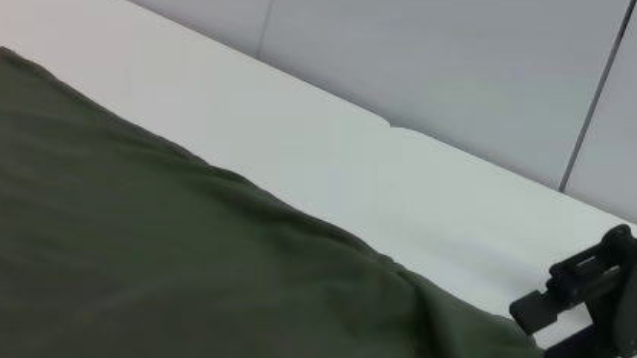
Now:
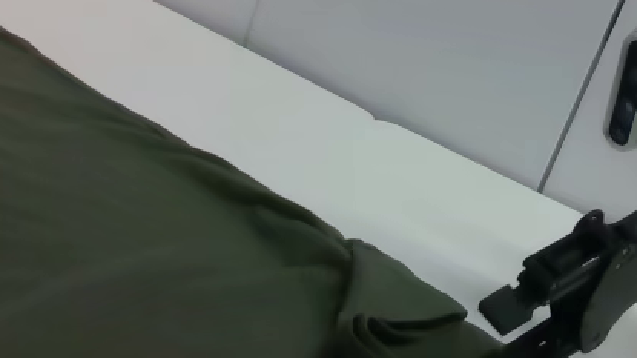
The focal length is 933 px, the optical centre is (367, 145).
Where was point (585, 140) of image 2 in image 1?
[604, 138]
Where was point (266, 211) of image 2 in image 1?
[289, 227]
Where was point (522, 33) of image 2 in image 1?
[535, 33]
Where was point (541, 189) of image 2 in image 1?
[562, 189]
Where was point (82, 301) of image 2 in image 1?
[111, 330]
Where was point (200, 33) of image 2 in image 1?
[211, 47]
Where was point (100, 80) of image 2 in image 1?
[116, 102]
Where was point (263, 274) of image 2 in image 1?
[289, 292]
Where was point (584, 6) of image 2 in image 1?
[596, 4]
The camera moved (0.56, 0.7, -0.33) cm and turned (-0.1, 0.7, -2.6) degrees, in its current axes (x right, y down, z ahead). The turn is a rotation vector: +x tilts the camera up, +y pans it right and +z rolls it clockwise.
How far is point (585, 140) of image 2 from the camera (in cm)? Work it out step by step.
Same point in image 1: (604, 138)
Lens distortion: small
With the camera's turn undone = (604, 138) rotated by (0.1, -0.7, 2.6) degrees = (592, 147)
Parallax in x = 592 - 585 = 7 px, too small to triangulate
Depth ≈ 87.4 cm
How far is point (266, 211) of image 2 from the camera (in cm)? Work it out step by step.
Same point in image 1: (289, 227)
Lens distortion: small
With the camera's turn undone = (289, 227) rotated by (0.1, -0.7, 2.6) degrees = (274, 222)
Parallax in y = 222 - 211 = 11 px
Pixels from centre = 222 - 145 = 77 px
Depth = (focal length · move down - pixels from centre · move ahead) / parallax = (933 · 0.7 - 77 · (-0.33)) / 11 = (653.1 - (-25.41)) / 11 = 678.51 / 11 = 61.7 cm
